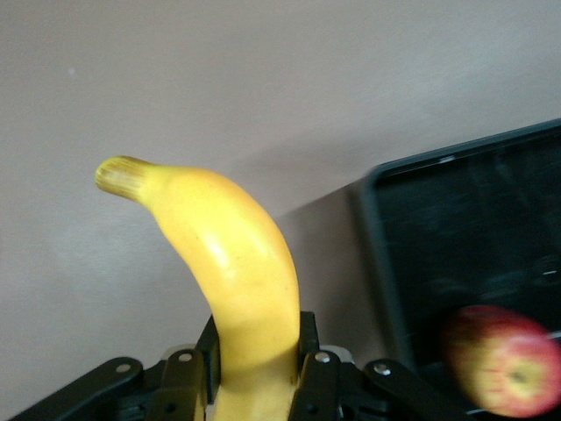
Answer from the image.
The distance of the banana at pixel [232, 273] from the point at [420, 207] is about 20.2 centimeters.
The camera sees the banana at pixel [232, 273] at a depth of 12.7 centimeters.
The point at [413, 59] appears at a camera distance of 27.0 centimeters.
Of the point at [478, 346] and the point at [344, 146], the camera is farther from the point at [344, 146].
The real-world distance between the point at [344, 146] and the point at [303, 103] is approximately 4.8 centimeters.
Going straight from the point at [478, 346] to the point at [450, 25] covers 24.3 centimeters.
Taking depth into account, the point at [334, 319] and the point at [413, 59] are 22.3 centimeters apart.
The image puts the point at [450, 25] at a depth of 26.8 centimeters.
